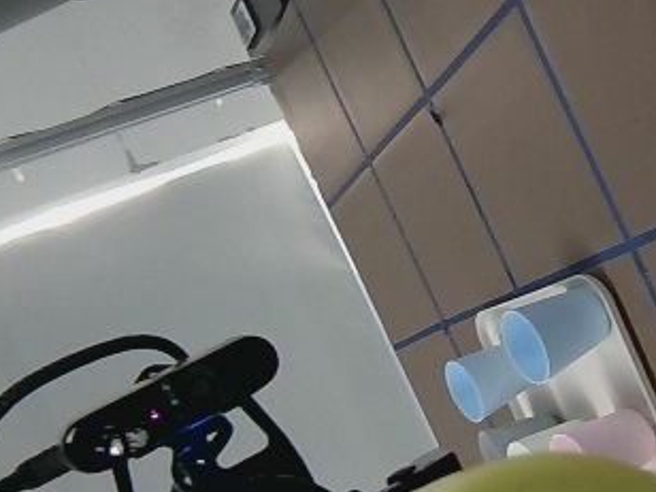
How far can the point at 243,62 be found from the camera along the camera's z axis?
5.091 feet

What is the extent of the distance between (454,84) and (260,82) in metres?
0.573

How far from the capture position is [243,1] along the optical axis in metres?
1.513

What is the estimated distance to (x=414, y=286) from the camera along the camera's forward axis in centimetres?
135.5

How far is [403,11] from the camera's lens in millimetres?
1077

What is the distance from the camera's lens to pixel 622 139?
2.633 feet

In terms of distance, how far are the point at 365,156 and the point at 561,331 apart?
1.655 ft

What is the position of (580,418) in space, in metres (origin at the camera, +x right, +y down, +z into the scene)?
(0.276, 0.189, 1.050)

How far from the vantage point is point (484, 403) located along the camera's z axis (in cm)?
107.5

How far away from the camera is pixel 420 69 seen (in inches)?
42.93

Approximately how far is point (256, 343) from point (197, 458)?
5.0 cm

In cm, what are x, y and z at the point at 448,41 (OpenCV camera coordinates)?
(12.2, -20.7, 101.2)

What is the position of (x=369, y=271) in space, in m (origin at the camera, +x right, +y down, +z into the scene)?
(0.062, 0.038, 1.490)

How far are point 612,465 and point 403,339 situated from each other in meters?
1.355

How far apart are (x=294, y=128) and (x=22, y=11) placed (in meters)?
0.409

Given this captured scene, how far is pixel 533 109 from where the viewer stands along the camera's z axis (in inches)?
35.90

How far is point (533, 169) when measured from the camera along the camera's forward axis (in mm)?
952
